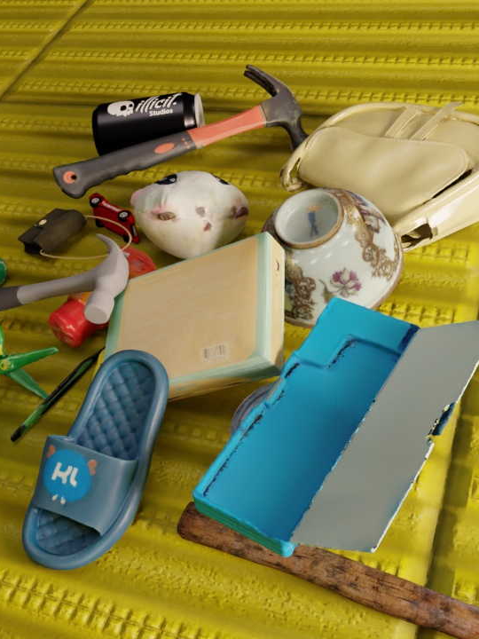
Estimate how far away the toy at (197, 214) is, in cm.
97.6
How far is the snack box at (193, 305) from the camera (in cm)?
80.9
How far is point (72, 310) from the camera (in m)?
0.899
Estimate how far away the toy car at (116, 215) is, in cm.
103.0
